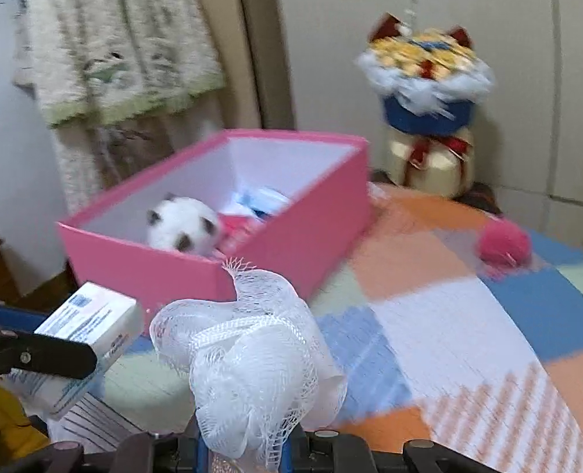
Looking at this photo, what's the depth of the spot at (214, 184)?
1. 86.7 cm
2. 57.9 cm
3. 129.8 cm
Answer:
2
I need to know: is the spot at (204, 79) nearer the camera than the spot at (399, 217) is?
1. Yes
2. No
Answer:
2
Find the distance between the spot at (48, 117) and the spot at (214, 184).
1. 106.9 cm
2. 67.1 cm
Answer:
2
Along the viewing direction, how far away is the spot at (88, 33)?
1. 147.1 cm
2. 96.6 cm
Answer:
2
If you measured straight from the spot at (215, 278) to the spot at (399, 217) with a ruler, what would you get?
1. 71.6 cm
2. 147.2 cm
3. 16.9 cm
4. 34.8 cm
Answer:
4
